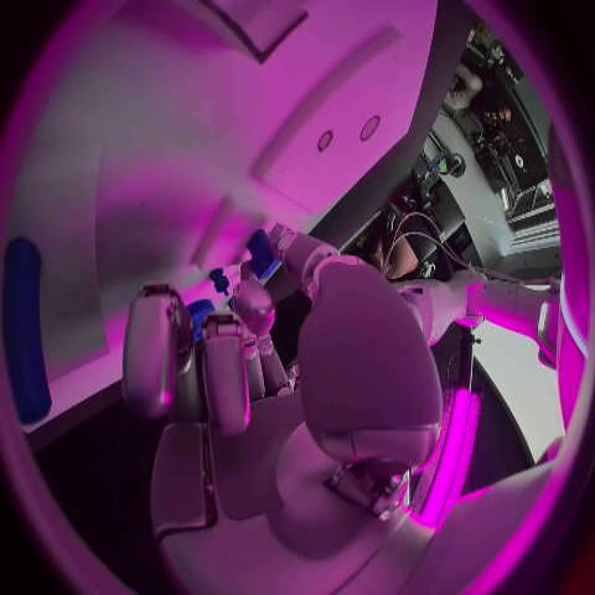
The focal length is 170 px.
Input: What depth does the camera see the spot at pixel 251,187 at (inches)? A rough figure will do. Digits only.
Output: 4
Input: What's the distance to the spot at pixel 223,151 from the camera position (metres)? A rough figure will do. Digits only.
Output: 0.06
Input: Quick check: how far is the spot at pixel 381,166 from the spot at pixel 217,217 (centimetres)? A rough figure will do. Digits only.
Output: 24
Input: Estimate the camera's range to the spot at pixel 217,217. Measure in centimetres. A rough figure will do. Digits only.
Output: 9
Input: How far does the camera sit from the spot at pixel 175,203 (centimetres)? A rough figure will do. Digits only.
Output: 6
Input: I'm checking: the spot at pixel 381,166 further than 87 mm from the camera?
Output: yes
